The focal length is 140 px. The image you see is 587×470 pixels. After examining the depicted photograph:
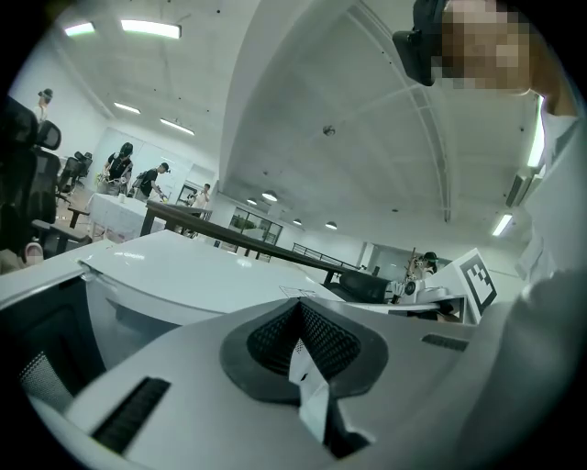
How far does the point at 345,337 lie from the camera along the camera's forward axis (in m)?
0.062

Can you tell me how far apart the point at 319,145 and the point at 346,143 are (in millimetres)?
515

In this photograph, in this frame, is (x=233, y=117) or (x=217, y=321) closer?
(x=217, y=321)

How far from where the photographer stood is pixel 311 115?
179.7 centimetres

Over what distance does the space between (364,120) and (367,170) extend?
1145 millimetres

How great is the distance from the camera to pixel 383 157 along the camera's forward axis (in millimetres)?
2093

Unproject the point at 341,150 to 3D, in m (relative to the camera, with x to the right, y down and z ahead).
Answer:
(0.884, -1.554, 2.330)

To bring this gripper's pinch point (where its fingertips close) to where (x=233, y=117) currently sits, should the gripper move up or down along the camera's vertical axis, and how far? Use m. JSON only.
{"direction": "up", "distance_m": 1.409}

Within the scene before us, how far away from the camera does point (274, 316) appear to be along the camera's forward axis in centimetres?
8.0

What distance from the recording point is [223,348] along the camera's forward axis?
1.78 inches

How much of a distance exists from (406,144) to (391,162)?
1.577 feet

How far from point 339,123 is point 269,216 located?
3.743 metres

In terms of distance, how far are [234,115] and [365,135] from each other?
1948mm

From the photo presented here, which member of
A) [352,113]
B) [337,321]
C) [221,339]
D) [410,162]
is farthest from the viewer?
[410,162]

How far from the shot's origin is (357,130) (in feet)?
5.959

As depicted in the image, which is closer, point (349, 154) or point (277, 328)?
point (277, 328)

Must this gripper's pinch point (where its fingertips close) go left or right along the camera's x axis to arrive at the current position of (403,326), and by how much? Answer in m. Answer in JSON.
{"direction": "right", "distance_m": 0.047}

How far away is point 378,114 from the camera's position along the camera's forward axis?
1.405 meters

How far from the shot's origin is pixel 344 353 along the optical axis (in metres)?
0.061

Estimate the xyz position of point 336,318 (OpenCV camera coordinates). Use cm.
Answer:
(2.5, 5.2, 7.3)

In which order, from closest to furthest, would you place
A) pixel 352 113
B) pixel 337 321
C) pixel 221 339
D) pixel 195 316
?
pixel 221 339, pixel 337 321, pixel 195 316, pixel 352 113

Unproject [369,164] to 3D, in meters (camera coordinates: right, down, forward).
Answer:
(1.477, -1.341, 2.410)

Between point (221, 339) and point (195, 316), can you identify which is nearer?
point (221, 339)

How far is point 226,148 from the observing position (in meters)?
2.056

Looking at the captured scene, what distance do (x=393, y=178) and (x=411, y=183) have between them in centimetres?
41.4

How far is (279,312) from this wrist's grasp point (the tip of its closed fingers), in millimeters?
31

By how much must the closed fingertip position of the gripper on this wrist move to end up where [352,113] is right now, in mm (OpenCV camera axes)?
(826, -1772, 1442)
